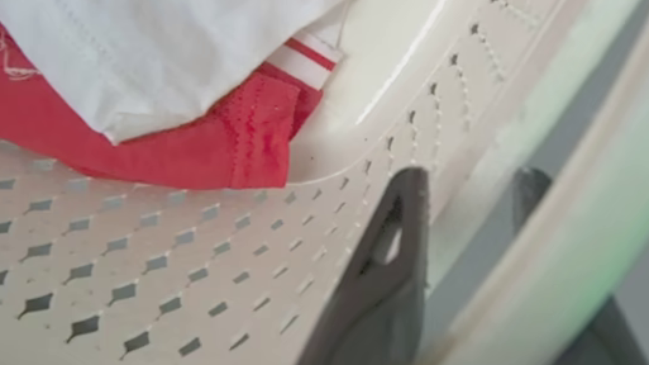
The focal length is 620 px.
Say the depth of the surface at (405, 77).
0.240 m
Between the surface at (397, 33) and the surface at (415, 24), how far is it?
0.008 m
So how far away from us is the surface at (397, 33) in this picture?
0.239 m
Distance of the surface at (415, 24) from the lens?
0.238 m
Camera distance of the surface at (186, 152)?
0.239 m
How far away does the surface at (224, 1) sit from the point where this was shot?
0.230 m
